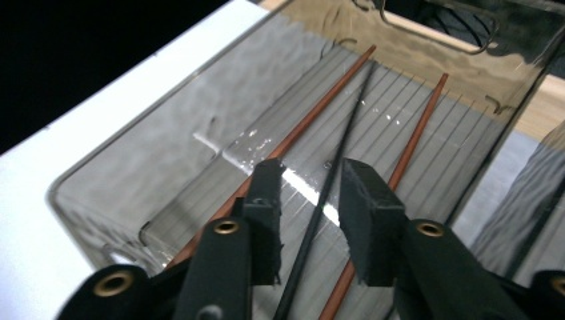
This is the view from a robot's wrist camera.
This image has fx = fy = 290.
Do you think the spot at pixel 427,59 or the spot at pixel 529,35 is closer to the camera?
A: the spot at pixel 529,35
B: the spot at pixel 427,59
A
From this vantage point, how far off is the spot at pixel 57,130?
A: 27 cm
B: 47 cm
A
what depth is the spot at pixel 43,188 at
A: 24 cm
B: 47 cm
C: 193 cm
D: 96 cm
A
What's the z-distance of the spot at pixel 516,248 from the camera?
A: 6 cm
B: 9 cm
B
